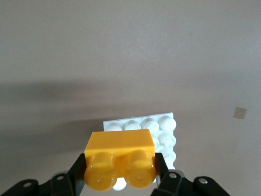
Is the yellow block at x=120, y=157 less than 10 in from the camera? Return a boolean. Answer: true
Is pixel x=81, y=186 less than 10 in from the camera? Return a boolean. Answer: true
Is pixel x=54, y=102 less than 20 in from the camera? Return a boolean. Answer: true
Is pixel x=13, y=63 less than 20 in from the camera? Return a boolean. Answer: true
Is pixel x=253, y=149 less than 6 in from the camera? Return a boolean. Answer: false
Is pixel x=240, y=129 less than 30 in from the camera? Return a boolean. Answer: true
